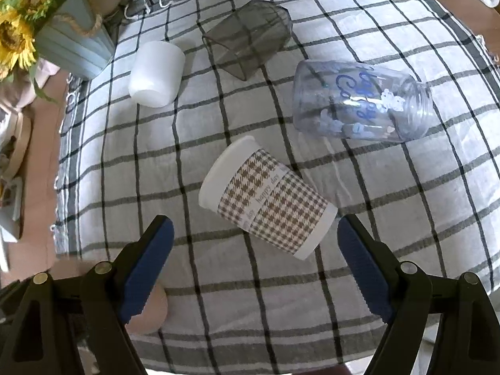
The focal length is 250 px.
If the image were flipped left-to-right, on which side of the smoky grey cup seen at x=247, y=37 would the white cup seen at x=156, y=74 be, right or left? right
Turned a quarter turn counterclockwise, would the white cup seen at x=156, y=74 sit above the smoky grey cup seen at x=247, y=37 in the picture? no
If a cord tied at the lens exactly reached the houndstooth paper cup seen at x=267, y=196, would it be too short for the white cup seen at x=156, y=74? yes
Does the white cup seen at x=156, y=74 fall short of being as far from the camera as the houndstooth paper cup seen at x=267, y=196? no
